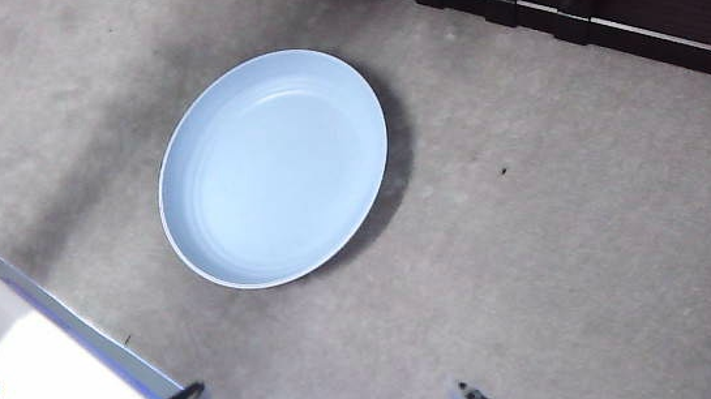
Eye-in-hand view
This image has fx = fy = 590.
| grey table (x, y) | (539, 207) |
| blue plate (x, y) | (274, 166) |
